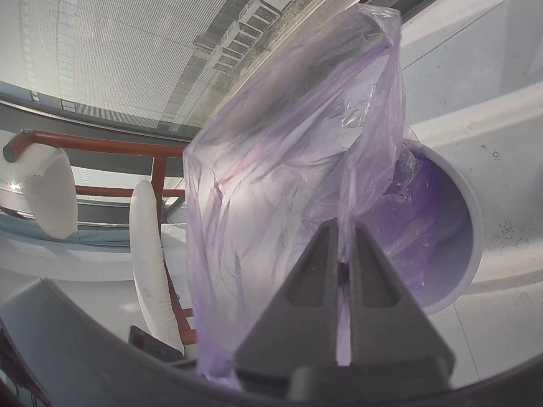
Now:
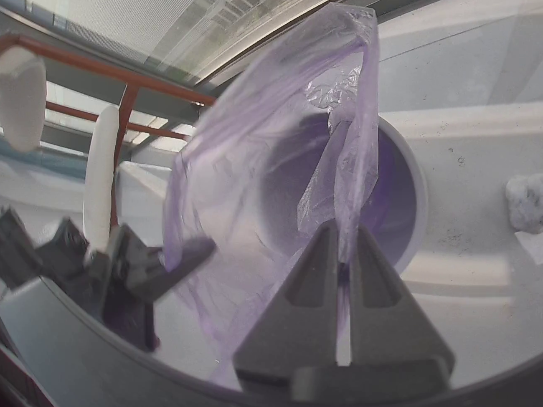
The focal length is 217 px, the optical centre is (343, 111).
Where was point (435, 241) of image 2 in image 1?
[489, 238]
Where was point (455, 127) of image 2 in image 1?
[482, 123]
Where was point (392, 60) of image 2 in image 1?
[402, 72]
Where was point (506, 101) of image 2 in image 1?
[523, 84]
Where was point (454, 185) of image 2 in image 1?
[495, 179]
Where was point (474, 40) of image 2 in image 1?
[477, 32]
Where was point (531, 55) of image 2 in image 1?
[535, 33]
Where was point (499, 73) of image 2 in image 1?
[510, 59]
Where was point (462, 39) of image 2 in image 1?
[465, 34]
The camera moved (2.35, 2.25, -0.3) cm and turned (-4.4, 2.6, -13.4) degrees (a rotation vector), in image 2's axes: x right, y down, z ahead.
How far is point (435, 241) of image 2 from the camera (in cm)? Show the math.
Match in image 1: (489, 238)
Lens distortion: too large to triangulate
Depth ≈ 35.6 cm
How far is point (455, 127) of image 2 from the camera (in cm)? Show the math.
Match in image 1: (482, 123)
Lens distortion: too large to triangulate
Depth ≈ 40.0 cm
